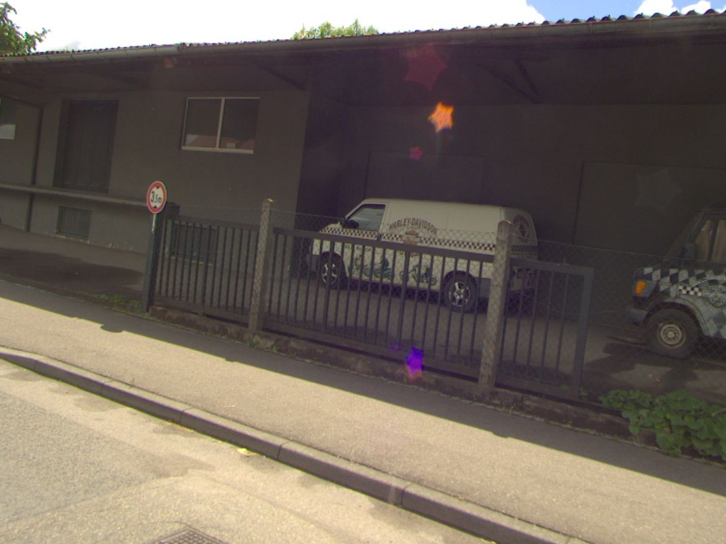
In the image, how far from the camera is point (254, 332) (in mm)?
7703

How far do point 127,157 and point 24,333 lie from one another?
426 inches

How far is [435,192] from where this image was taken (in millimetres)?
13764

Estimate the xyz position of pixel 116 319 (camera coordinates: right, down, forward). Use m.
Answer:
(-3.21, 0.59, 8.51)

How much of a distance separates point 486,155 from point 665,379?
22.5ft

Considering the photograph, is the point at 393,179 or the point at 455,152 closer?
the point at 455,152

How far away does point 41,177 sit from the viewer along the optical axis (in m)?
19.5

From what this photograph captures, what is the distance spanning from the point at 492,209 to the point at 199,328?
5.41 m

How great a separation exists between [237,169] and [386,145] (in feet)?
11.6

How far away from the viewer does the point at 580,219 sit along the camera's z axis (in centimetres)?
1192

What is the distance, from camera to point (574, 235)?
12.0 m

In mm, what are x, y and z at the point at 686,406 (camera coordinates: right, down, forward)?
(2725, 1097, 5181)

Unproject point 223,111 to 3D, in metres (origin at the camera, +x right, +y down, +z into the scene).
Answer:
(-3.35, -3.74, 15.42)

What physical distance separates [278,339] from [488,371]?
2.67 m

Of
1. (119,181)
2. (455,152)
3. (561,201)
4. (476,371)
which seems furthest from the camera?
(119,181)

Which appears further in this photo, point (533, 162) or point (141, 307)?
point (533, 162)

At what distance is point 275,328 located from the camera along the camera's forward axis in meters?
7.84

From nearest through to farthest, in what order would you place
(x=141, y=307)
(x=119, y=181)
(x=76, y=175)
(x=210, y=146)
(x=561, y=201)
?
(x=141, y=307), (x=561, y=201), (x=210, y=146), (x=119, y=181), (x=76, y=175)

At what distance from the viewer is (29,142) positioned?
65.5 feet

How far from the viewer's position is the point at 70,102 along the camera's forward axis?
19.2 m

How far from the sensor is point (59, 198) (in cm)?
1899

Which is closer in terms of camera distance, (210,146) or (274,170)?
(274,170)

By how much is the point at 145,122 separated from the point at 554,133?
10.6 meters
